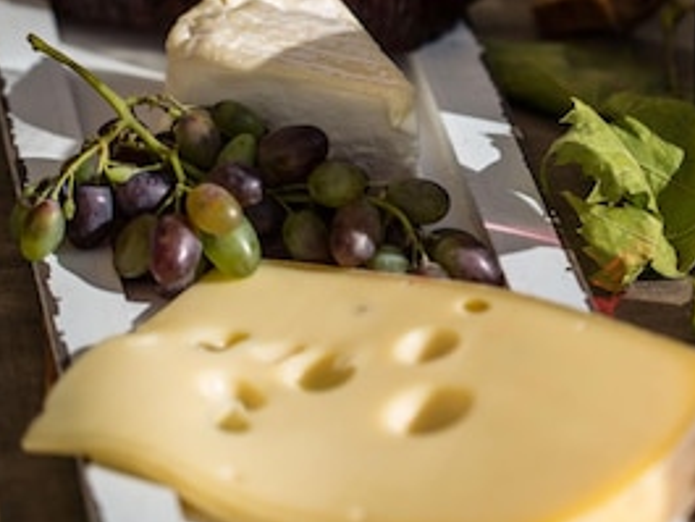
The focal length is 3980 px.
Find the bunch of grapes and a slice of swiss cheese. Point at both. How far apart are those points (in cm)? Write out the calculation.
Bunch of grapes: pixel (234, 198), depth ≈ 109.6 cm
Slice of swiss cheese: pixel (402, 421), depth ≈ 100.3 cm
Gap in the image plane ≈ 7.3 cm
Depth gap = 109.6 - 100.3 = 9.3 cm
Distance = √(gap in the image plane² + depth gap²) = √(7.3² + 9.3²) = 11.8 cm
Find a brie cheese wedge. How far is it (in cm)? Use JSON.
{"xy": [297, 66], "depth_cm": 113.2}
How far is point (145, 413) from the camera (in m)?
1.007
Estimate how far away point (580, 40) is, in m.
1.302
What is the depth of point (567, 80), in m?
1.239
